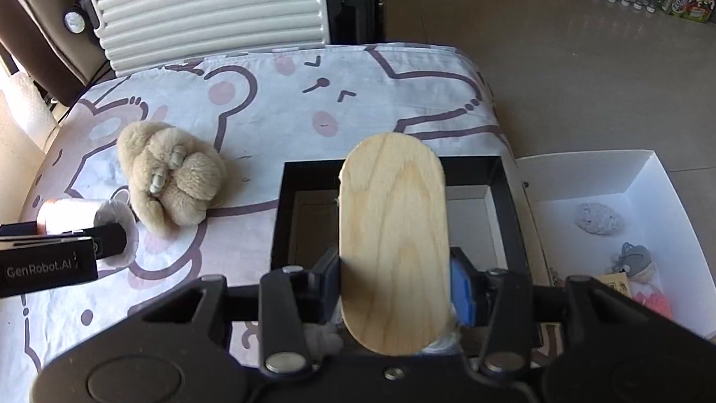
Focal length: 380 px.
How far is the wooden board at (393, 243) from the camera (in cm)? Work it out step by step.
Real size ≈ 3.7 cm
Edge pixels: (339, 246), (448, 241)
Size in the image = √((448 - 339)² + (246 - 241)²) = 109 px
Depth = focal length × real size / size in the image = 380 × 3.7 / 109 = 12.9 cm
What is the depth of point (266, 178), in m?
0.395
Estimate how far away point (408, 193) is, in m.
0.130
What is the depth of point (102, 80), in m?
0.537
